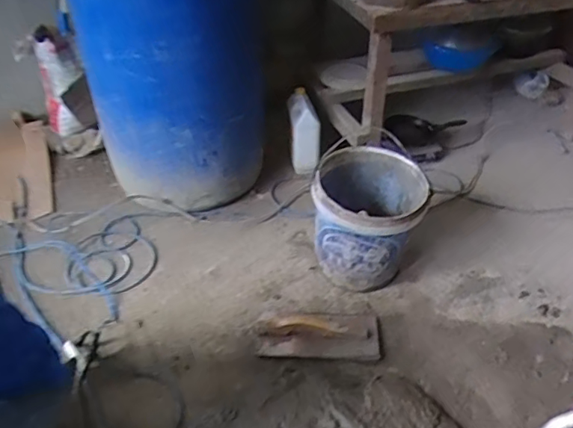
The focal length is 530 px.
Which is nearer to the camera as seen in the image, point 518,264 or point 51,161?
point 518,264

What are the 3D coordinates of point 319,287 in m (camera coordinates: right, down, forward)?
(0.099, 0.220, 1.559)

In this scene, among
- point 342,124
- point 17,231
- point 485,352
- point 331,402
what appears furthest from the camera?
point 342,124

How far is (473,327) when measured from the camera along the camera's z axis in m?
1.450

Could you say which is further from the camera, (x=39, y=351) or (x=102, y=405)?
(x=102, y=405)

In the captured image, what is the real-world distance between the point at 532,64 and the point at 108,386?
2.219m

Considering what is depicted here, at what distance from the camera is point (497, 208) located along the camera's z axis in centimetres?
192.5

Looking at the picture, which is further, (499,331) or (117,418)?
(499,331)

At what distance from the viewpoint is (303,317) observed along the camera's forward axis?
4.616ft

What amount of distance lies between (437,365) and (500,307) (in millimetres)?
302

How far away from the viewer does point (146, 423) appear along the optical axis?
121.2 cm

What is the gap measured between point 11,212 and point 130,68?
0.693 m

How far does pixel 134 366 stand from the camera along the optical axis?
1.334 meters

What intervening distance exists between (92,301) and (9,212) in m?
0.509

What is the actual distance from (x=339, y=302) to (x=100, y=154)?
3.596ft

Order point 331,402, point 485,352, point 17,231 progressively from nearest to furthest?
point 331,402 → point 485,352 → point 17,231

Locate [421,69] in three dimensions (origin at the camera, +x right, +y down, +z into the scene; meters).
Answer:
(0.558, -0.599, 2.167)

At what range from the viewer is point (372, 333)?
140.0cm

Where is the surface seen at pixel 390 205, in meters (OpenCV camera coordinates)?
(0.320, -0.028, 1.610)

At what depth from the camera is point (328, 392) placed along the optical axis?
48.29 inches

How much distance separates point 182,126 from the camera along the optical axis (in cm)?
159.8

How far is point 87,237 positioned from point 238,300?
0.524 metres

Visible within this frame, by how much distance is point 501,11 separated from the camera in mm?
1778
